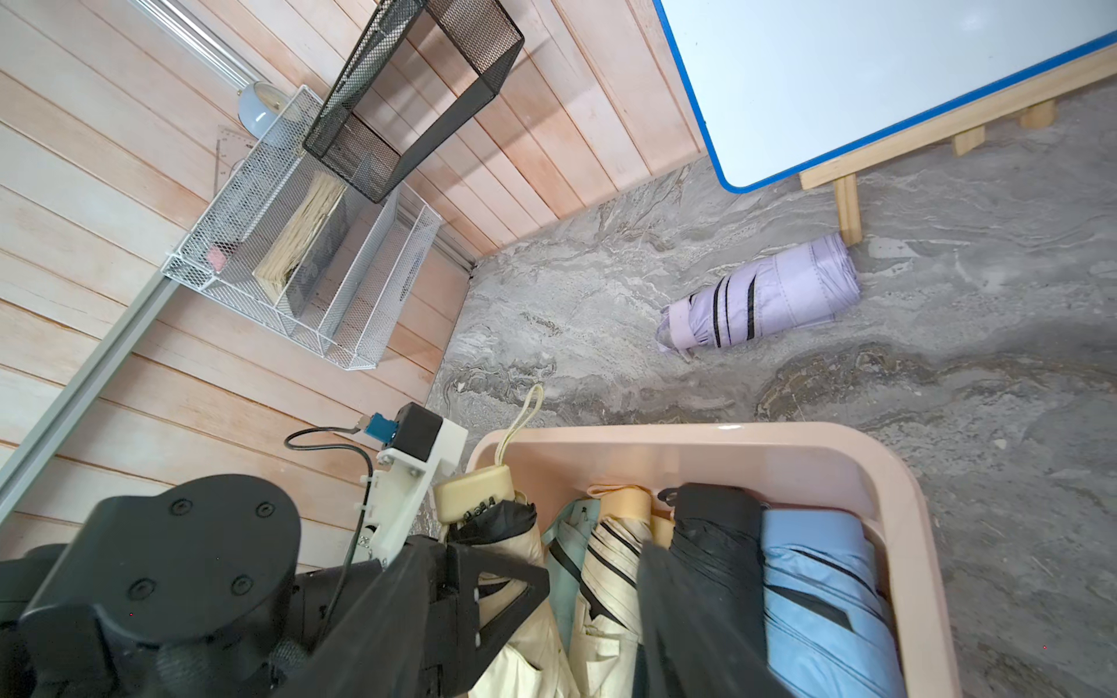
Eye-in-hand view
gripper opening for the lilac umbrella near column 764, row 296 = 2.6 in
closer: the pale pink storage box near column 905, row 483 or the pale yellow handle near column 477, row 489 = the pale pink storage box
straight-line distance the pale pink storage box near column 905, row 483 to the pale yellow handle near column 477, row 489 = 8.1 in
